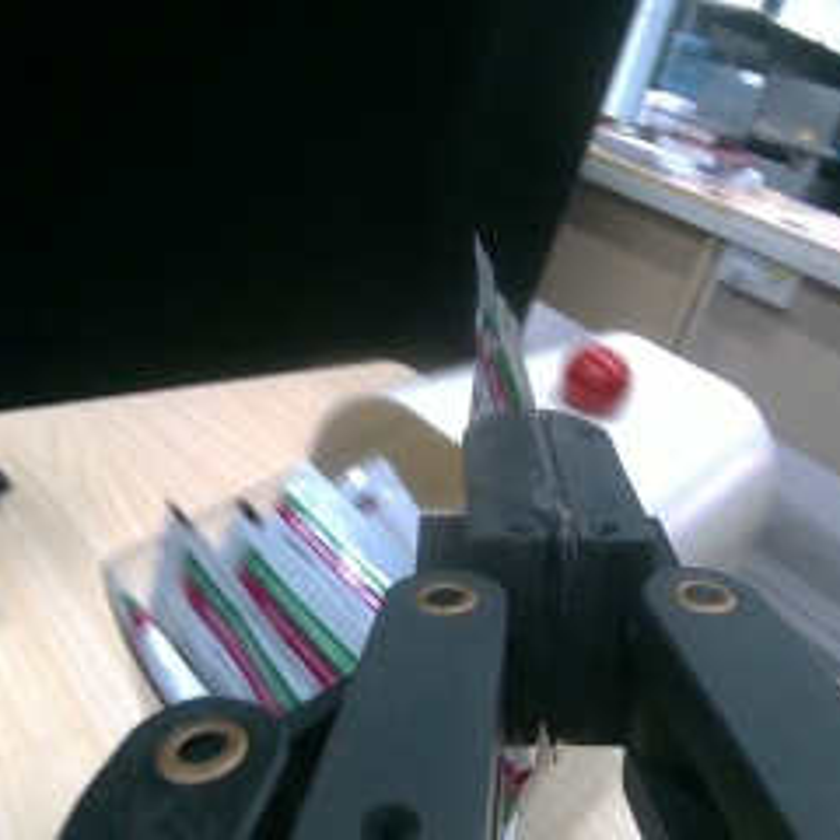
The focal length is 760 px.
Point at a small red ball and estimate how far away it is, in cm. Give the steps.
Position in the image: (596, 383)
Endpoints: (565, 378), (628, 378)
Size in pixels = 628 − 565 = 63 px
Actual size ≈ 2.1 cm
Distance = focal length × actual size ÷ size in pixels = 760 × 2.1 ÷ 63 = 25.3 cm
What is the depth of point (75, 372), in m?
0.97
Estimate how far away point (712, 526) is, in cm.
27.0
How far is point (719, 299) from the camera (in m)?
1.59
